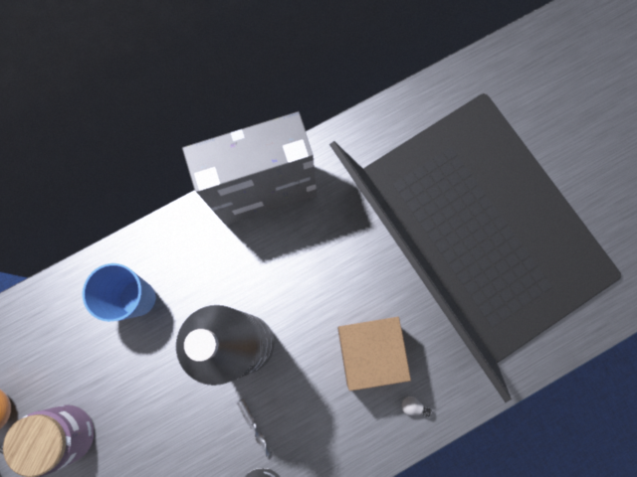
Operator: the camera and the cup at 116,293 less than 2 meters apart? Answer yes or no.
Robot: yes
Operator: What's the camera's distance to the bulb at 415,407 in meters? Digits only.
Robot: 0.816
Operator: How far from the camera would you say the box at 373,354 is in meters? Digits only.
Robot: 0.762
Operator: Does the camera see point 516,415 from a shorter distance than point 52,195? Answer yes or no.
Robot: no
Operator: How far is point 322,110 to the box at 373,354 in meters? Digits only.
Robot: 0.941
Operator: What's the camera depth reading for point 425,216 in meters? Digits only.
Robot: 0.879
